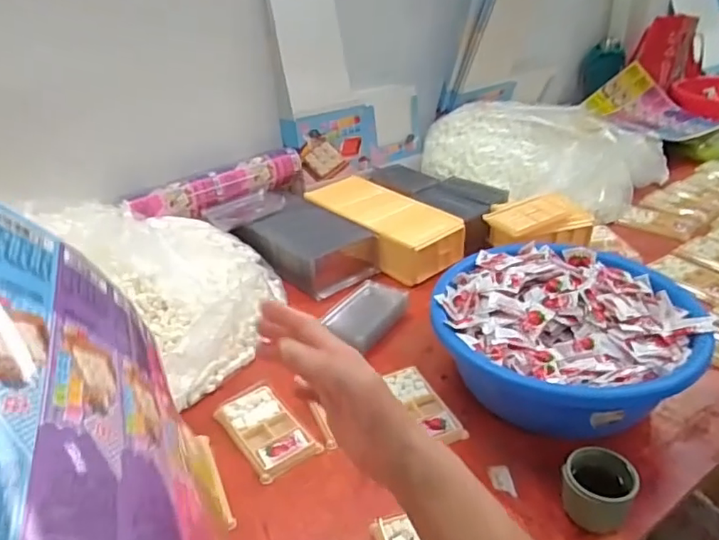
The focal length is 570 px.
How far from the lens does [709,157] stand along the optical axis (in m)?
1.372

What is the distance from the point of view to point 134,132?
1115 millimetres

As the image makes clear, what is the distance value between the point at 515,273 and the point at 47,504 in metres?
0.629

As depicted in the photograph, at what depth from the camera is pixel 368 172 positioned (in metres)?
1.263

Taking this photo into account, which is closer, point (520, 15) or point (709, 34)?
point (520, 15)

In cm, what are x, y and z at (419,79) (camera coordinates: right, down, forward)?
(15.2, -48.1, 142.8)

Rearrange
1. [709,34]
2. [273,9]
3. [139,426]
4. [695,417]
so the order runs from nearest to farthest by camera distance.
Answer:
[139,426] → [695,417] → [273,9] → [709,34]

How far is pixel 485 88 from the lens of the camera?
53.61 inches

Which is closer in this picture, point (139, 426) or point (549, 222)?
point (139, 426)

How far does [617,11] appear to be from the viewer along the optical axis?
5.270 ft

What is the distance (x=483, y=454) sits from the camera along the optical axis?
67.0cm

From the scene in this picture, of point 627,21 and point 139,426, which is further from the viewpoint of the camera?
point 627,21

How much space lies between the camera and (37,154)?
1.043 meters

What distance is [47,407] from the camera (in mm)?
242

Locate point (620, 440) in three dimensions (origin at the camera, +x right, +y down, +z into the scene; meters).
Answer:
(0.309, 0.202, 0.669)

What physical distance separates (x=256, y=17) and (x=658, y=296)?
0.857 m

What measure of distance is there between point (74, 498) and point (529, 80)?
1.423m

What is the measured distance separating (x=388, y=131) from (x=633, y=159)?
1.773ft

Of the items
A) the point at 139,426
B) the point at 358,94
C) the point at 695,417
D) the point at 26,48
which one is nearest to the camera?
the point at 139,426

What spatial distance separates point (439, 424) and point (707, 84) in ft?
4.909

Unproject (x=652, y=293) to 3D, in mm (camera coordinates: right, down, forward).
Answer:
(376, 30, 726)

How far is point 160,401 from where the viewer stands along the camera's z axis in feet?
1.080

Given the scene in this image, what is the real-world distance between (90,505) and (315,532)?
0.411 m
